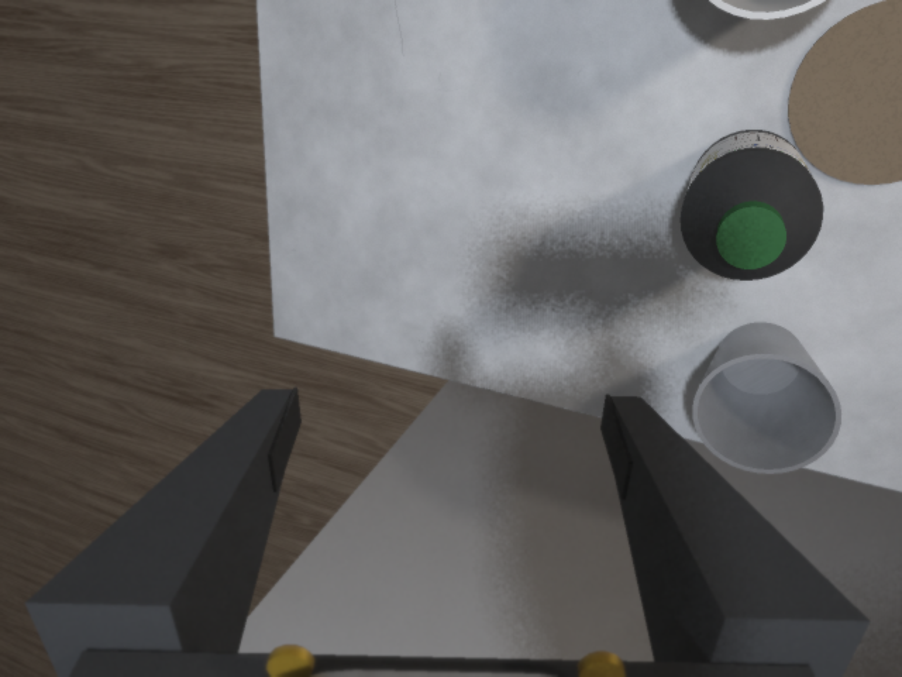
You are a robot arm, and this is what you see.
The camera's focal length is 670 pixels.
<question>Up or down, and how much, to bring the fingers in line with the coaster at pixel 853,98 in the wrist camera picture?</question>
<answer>up 0.3 inches</answer>
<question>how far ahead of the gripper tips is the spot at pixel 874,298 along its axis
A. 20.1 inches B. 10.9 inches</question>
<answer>B</answer>
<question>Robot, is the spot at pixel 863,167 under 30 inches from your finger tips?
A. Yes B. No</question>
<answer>A</answer>
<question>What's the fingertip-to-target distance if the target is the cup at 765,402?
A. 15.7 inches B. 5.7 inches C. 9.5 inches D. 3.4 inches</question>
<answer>A</answer>
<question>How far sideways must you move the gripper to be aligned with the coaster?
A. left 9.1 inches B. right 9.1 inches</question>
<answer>B</answer>
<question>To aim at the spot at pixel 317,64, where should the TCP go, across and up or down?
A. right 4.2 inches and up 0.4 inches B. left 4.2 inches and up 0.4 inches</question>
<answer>B</answer>
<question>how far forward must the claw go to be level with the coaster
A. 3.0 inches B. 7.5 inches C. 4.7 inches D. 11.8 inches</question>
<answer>D</answer>
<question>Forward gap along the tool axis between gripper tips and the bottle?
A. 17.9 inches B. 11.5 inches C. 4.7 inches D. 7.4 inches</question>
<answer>D</answer>
